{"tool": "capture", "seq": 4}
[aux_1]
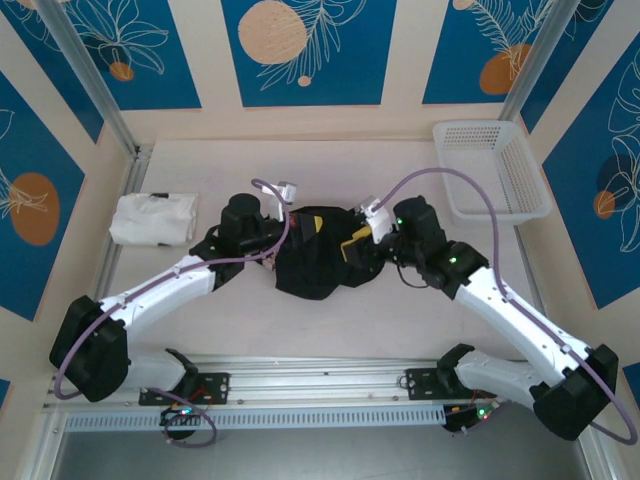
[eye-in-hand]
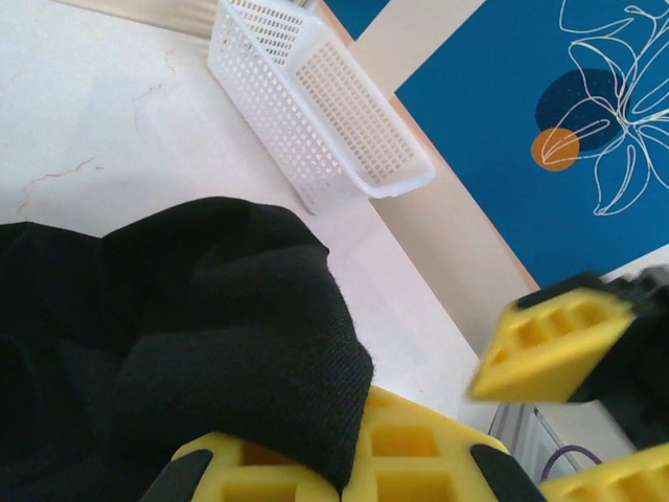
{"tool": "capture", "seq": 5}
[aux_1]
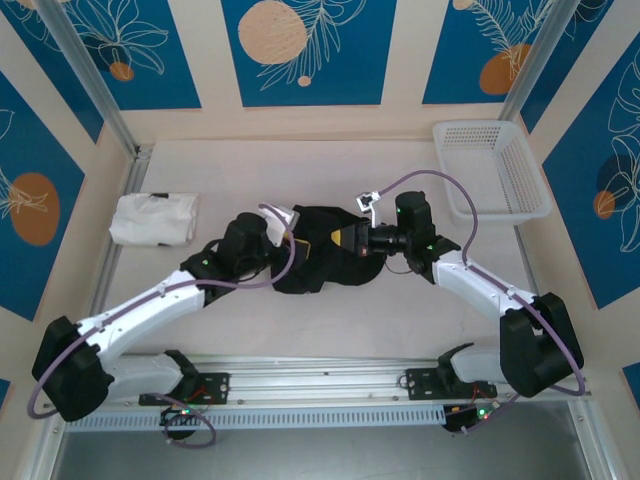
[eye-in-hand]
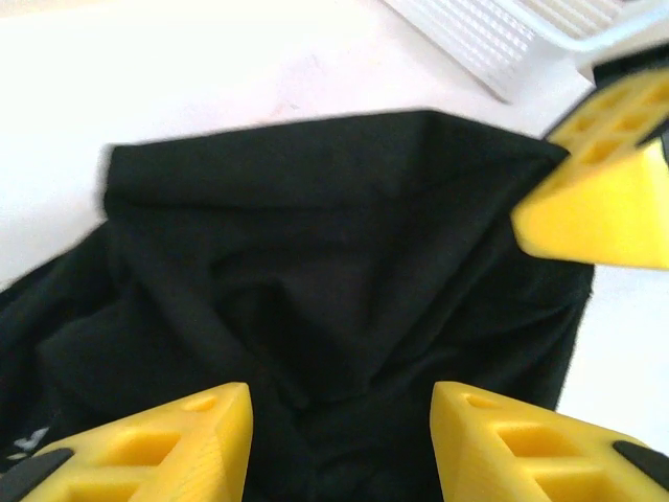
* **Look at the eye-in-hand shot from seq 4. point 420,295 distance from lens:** 627 mm
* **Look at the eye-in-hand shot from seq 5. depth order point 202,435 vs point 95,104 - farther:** point 95,104
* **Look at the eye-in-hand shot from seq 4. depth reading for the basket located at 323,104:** 713 mm
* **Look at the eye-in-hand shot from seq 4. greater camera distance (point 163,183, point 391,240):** point 391,240
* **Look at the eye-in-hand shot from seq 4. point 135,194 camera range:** 379 mm
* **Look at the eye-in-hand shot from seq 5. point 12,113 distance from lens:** 347 mm
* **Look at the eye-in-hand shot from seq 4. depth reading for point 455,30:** 607 mm
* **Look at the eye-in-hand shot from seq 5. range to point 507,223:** 127 mm
